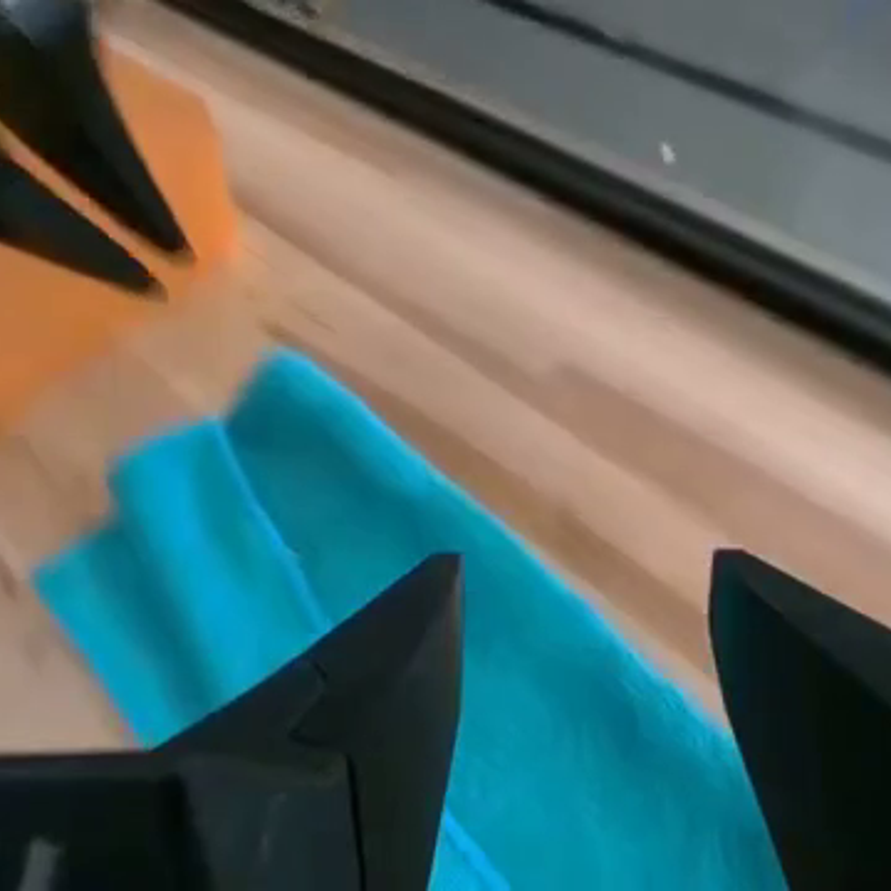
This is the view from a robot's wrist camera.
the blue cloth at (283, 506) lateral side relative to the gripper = left
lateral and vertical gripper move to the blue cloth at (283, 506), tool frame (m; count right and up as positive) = [-0.100, -0.070]
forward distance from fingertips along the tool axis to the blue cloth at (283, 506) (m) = 0.177
